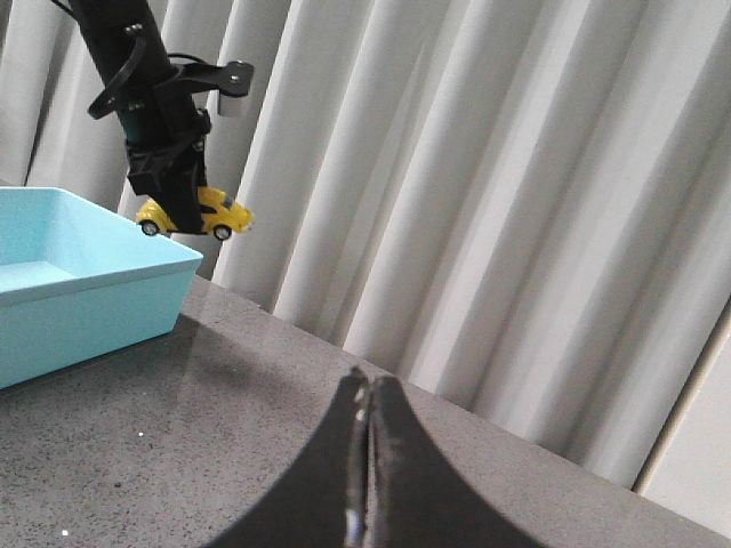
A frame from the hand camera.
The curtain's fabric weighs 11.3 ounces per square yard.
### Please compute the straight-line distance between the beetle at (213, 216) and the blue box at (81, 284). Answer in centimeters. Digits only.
13.2

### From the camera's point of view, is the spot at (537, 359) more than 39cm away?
yes

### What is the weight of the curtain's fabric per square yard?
The curtain's fabric weighs 11.3 ounces per square yard.

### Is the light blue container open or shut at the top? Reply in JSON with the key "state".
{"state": "open"}

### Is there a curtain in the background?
Yes, a pale curtain hangs in the background.

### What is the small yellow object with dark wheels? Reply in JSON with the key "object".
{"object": "toy car"}

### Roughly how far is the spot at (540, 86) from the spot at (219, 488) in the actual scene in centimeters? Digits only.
56.1

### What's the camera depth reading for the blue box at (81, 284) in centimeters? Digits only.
50.2

